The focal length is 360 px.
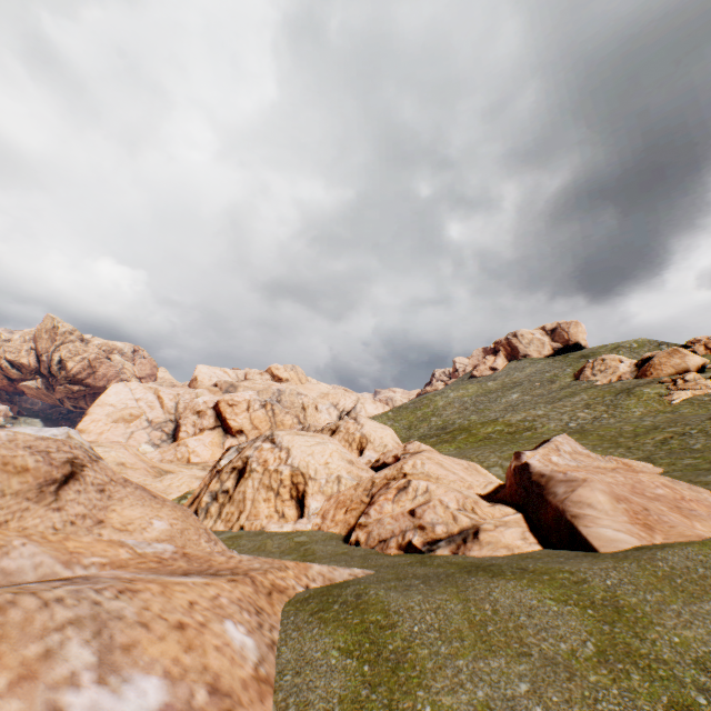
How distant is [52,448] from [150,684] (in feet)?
32.6

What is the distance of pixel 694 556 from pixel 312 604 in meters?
6.30

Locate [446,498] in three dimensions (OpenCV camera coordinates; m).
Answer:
(3.30, 5.20, 12.94)

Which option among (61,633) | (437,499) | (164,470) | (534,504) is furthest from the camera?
(164,470)

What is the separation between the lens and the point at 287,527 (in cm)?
1800

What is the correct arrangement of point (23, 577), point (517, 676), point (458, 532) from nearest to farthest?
point (517, 676)
point (23, 577)
point (458, 532)

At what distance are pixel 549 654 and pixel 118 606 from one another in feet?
16.0

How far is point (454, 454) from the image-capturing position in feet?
117

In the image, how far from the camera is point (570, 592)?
521 cm

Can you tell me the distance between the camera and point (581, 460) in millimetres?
16016

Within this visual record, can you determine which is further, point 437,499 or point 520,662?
point 437,499

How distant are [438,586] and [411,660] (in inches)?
81.7

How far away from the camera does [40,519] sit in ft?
28.0

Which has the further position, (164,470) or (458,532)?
(164,470)

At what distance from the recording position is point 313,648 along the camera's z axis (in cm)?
456

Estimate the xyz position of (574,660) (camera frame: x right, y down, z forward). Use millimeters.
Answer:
(2446, 3399, 3963)

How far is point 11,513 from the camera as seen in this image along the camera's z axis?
8297 mm

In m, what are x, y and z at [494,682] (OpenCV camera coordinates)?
(1.47, 3.44, 3.74)

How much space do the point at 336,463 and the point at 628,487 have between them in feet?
48.2

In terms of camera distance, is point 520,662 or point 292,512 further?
point 292,512

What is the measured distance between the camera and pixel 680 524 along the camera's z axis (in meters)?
8.41

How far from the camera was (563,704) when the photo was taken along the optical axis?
3434 mm

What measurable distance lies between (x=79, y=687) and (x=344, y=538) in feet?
44.1
